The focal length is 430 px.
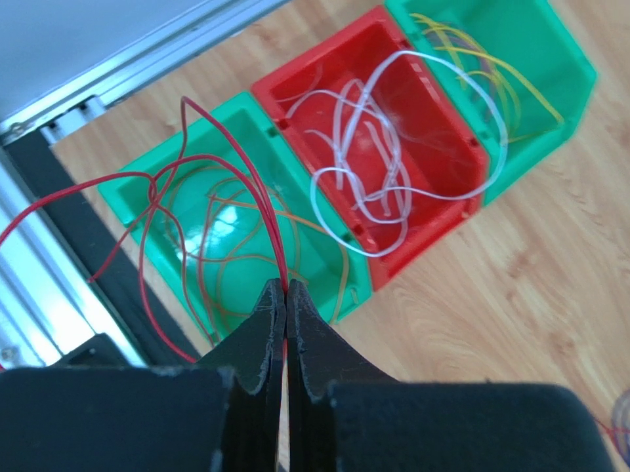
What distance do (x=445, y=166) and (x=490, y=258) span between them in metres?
0.11

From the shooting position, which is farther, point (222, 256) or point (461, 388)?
point (222, 256)

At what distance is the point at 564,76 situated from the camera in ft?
1.20

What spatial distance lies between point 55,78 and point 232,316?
0.26 m

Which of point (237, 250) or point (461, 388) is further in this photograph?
point (237, 250)

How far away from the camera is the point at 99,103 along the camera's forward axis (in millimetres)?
360

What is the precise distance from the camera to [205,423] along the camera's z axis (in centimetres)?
3.0

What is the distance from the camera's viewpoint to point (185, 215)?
1.149 feet

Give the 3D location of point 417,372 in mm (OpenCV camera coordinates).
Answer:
(91, 122, 385)

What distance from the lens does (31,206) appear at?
0.29 meters

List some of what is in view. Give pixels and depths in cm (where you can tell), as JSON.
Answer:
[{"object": "red bin", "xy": [277, 90], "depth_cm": 30.8}, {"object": "thin dark red cable", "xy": [283, 266]}]

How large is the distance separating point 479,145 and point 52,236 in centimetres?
34.0

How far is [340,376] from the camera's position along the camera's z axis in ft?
0.24

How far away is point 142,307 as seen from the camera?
34.9 centimetres

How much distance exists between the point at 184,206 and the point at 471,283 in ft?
0.88

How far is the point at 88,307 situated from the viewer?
329 mm

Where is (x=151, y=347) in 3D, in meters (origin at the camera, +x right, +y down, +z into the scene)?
(-0.139, 0.095, 0.351)
